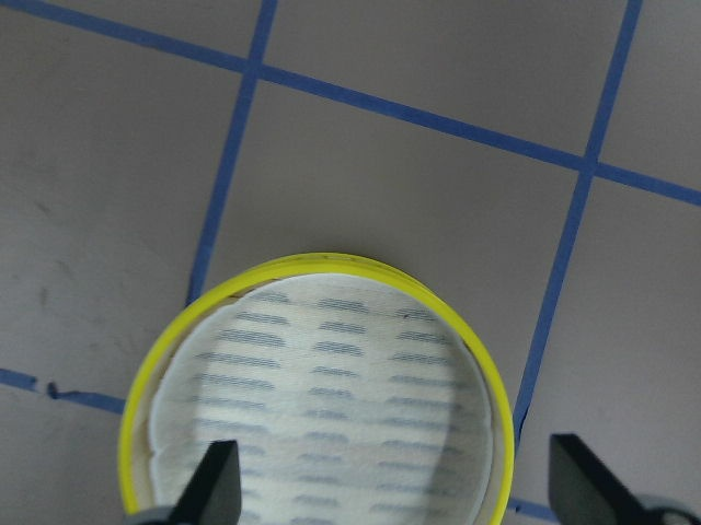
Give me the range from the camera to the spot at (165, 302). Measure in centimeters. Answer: I'd say 33.5 cm.
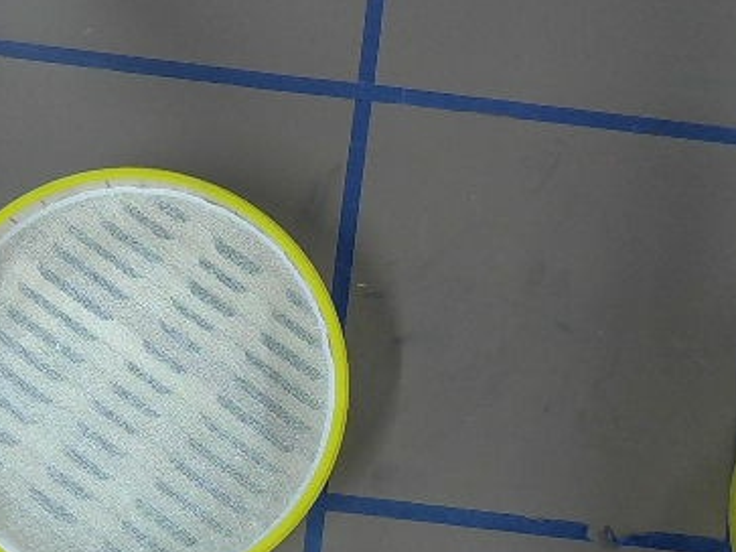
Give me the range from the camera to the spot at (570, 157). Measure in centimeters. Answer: I'd say 56.3 cm.
